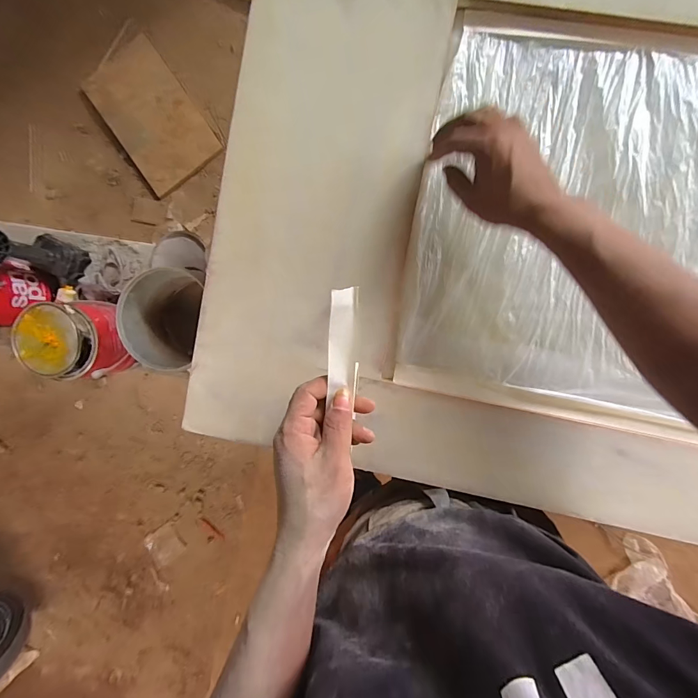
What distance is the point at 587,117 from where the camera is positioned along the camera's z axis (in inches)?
16.07

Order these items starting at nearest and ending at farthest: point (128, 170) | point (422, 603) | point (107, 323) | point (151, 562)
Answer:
point (422, 603)
point (107, 323)
point (128, 170)
point (151, 562)

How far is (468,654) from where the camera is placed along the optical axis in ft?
0.696

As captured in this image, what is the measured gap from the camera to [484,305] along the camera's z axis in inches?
16.70

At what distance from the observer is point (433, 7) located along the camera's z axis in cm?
41.2

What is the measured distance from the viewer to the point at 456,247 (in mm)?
428

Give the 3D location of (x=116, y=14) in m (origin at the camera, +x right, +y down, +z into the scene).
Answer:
(-0.828, -1.189, 1.295)

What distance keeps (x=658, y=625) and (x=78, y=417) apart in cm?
178.5

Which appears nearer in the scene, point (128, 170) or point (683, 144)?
point (683, 144)

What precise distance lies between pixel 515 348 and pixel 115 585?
77.40 inches

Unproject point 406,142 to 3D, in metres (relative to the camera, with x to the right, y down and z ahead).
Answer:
(0.065, -0.235, 0.415)

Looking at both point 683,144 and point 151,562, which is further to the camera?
point 151,562

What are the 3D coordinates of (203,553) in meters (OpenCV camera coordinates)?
(-0.612, 0.860, 1.534)

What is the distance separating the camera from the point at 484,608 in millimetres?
230

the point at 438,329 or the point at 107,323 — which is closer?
the point at 438,329

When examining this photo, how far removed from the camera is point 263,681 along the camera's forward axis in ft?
0.864

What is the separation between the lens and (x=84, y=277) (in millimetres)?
846

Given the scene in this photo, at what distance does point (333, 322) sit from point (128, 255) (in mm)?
768

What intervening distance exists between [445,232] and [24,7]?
2.118 m

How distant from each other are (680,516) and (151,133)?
5.751ft

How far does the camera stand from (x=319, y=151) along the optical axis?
16.86 inches

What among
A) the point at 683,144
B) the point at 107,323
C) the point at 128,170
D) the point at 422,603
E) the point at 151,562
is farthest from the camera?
the point at 151,562

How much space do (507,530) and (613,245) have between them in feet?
0.907
